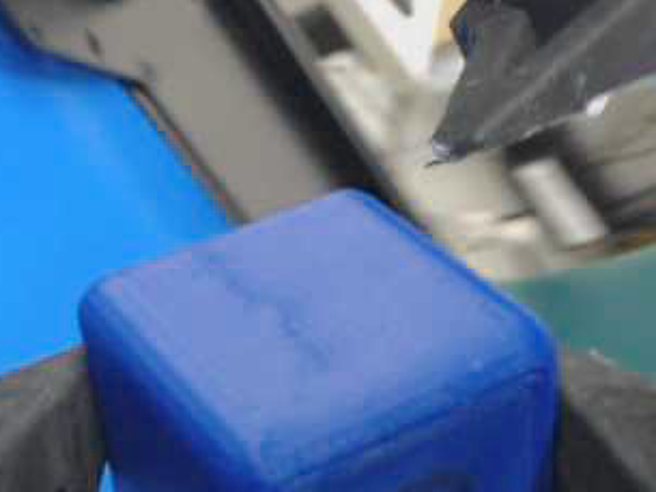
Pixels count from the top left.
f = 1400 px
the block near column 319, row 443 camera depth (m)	0.12
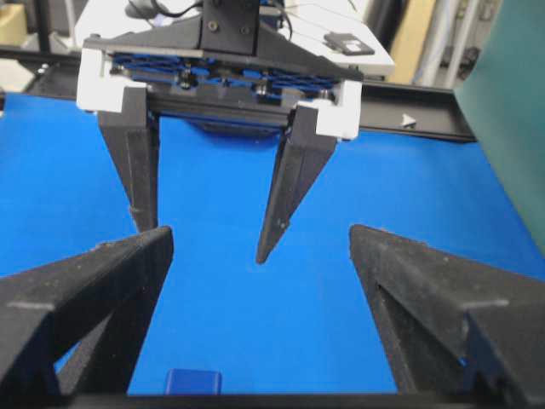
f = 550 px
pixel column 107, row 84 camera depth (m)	0.24
